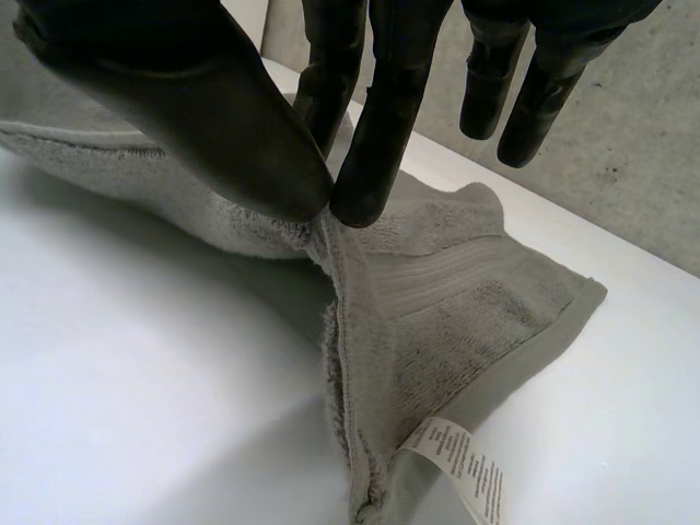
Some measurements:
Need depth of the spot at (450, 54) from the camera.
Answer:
around 71.2 centimeters
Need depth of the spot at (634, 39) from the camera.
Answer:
around 54.7 centimeters
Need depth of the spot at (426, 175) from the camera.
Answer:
around 58.2 centimeters
